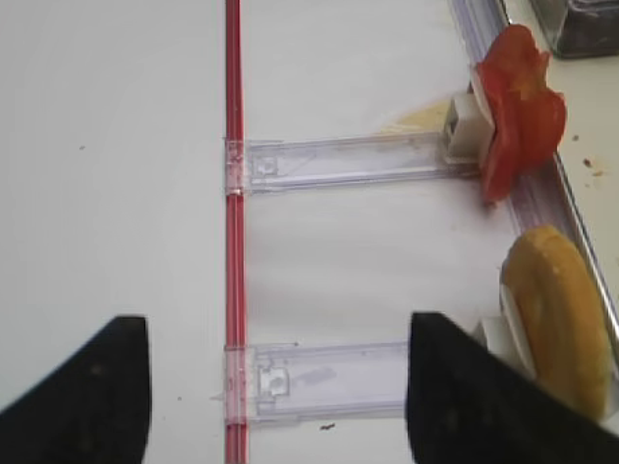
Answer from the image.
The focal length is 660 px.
Query: Find the depth of the tomato slices at (522, 112).
(A) 36.2 centimeters (B) 23.6 centimeters
Result: A
Query: Could you estimate how far the spot at pixel (516, 288) is from the camera?
(A) 4.6 centimeters (B) 16.2 centimeters (C) 30.3 centimeters (D) 8.6 centimeters
Result: C
Query: Along the optical axis, what's the offset from the spot at pixel (456, 369) to the spot at pixel (458, 137)?
(A) 44.0 centimeters (B) 28.4 centimeters
Result: B
Query: Compute the depth of the spot at pixel (591, 249) in camera coordinates.
(A) 69.1 centimeters (B) 34.4 centimeters (C) 17.1 centimeters
Result: B
Query: camera to the spot at pixel (369, 378) distance pls
(A) 65.8 centimeters (B) 33.6 centimeters (C) 17.2 centimeters
Result: B
